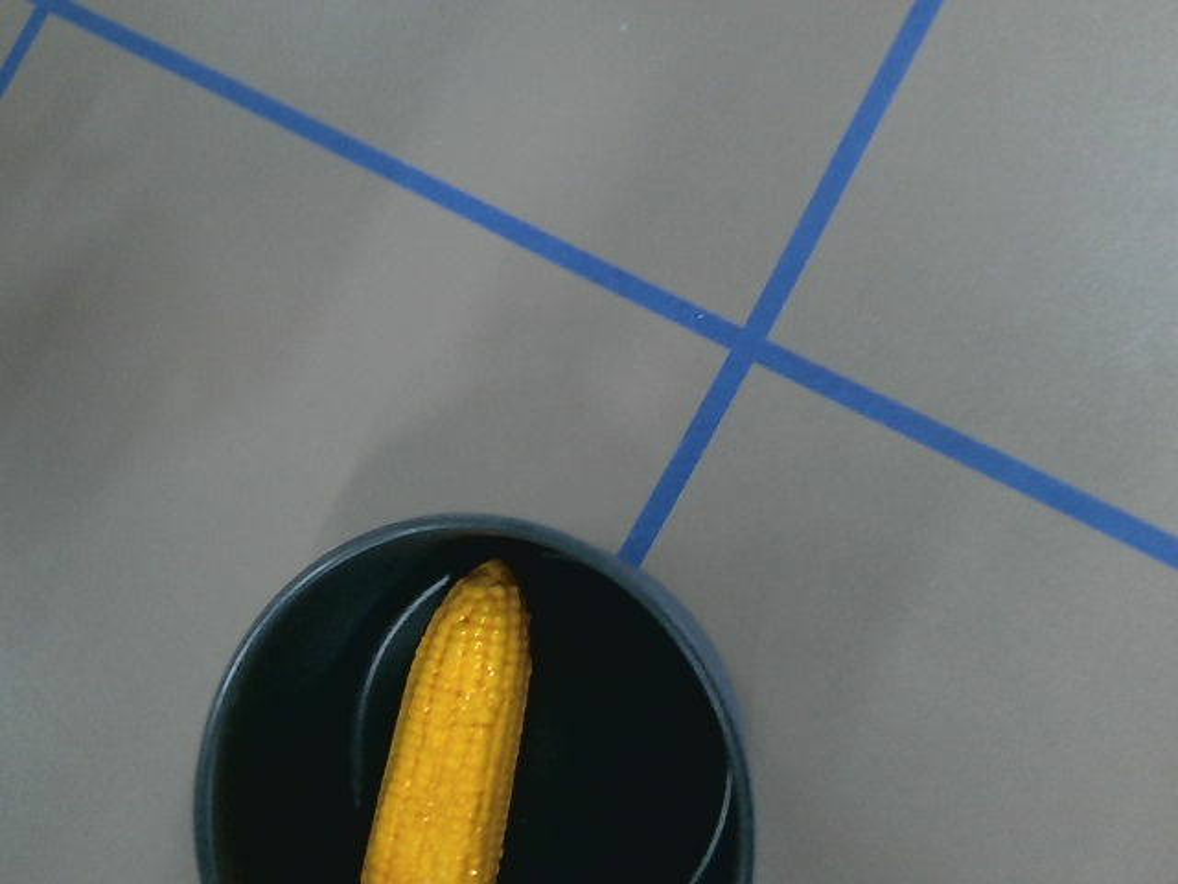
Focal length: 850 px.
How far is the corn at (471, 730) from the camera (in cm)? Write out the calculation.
Physical size ~ 4.3 cm
Edges: (399, 715), (517, 741)
Apparent size = sqrt((517 - 399)**2 + (741 - 715)**2) = 121 px
Distance from the camera = focal length * physical size / apparent size = 850 * 4.3 / 121 = 30.2 cm
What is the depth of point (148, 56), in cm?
41.5
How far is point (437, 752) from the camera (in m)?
0.293
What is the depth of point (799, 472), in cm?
32.4
